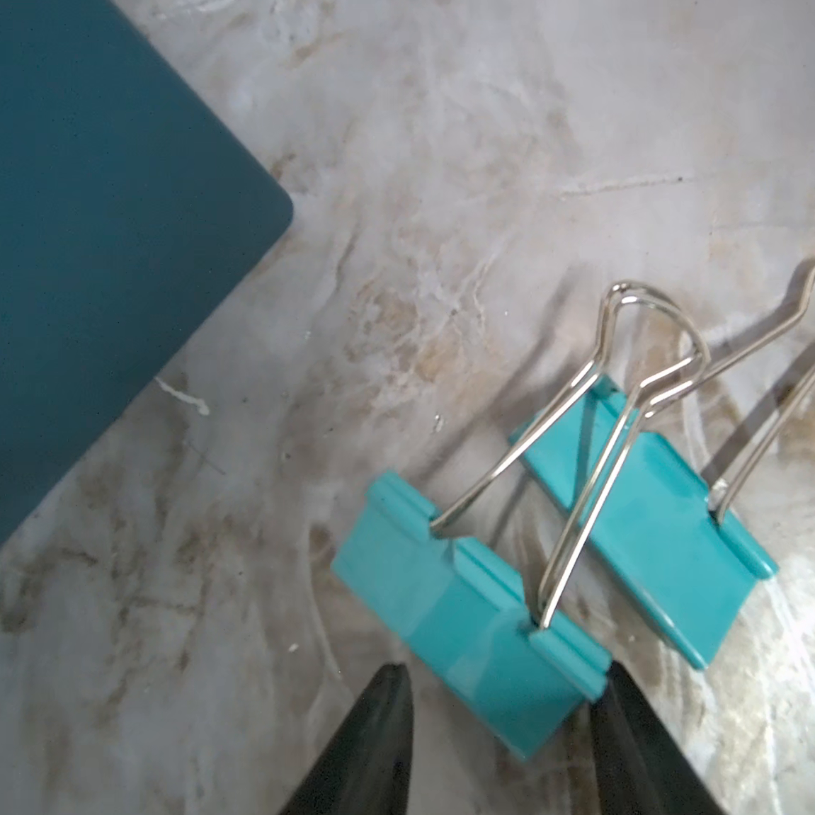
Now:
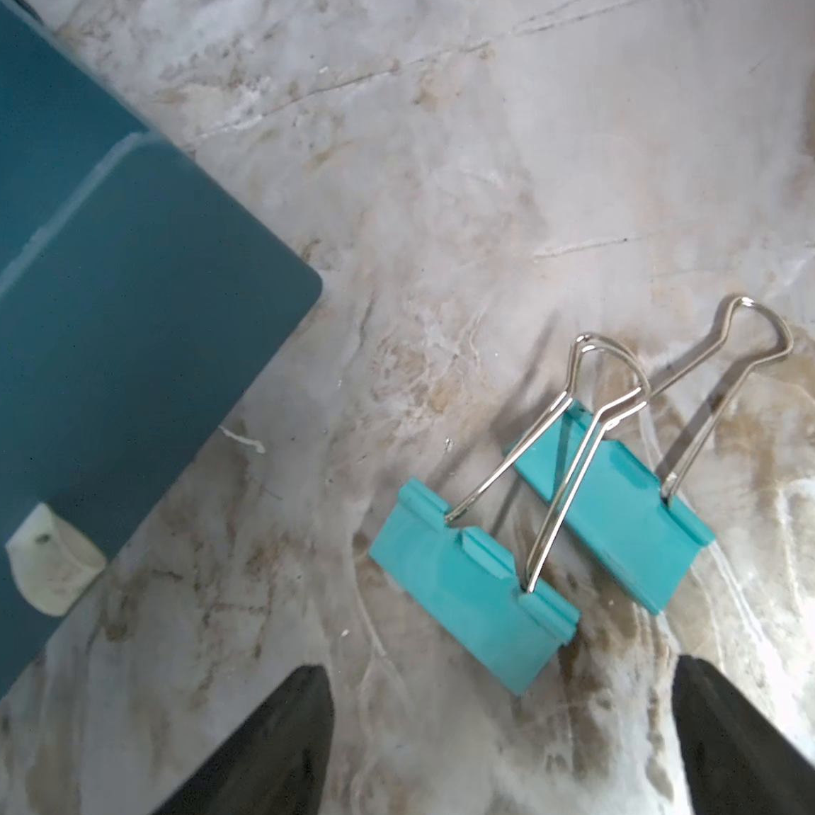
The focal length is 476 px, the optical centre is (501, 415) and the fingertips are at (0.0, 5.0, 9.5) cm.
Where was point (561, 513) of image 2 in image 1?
[585, 528]
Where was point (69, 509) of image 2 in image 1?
out of view
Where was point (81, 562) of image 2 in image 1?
out of view
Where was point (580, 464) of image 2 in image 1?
[610, 463]
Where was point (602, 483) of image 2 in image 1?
[634, 489]
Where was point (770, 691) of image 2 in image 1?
out of view
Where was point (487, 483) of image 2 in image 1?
[487, 480]
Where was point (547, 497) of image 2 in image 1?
[565, 502]
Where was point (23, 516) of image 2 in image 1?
out of view
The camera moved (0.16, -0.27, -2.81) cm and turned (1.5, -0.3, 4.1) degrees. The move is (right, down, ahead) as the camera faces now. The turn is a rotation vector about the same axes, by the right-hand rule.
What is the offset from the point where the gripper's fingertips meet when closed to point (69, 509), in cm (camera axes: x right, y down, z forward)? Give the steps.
Match in image 1: out of view, so can't triangulate
Depth ≈ 11.8 cm
Right of the camera ≈ -10.7 cm
Down from the camera ≈ 2.1 cm
From the fingertips = (right, down, depth) - fingertips = (-10.7, 2.1, 11.8) - (0.0, 5.0, 9.5) = (-10.7, -2.9, 2.3) cm
If I closed now, would that point be between the fingertips? no
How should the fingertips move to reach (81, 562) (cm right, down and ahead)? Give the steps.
Match in image 1: out of view, so can't triangulate
Depth ≈ 11.3 cm
Right of the camera ≈ -10.0 cm
Down from the camera ≈ 3.2 cm
From the fingertips = (right, down, depth) - fingertips = (-10.0, 3.2, 11.3) - (0.0, 5.0, 9.5) = (-10.0, -1.8, 1.8) cm
If I closed now, would that point be between the fingertips? no
